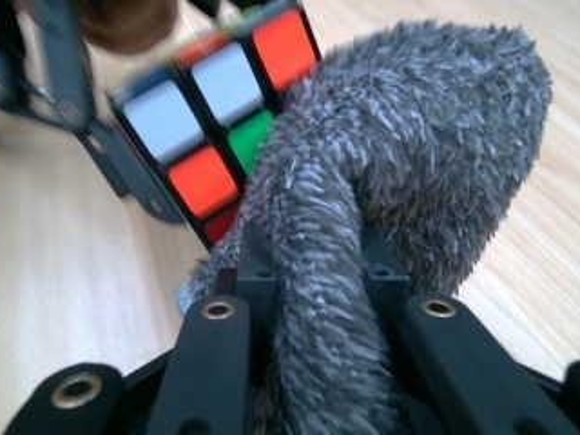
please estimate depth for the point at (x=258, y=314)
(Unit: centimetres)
7.6 centimetres
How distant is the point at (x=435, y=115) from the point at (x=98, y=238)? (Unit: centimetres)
19.3 centimetres
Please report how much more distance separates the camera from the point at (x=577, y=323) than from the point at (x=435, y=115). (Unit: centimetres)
11.1 centimetres
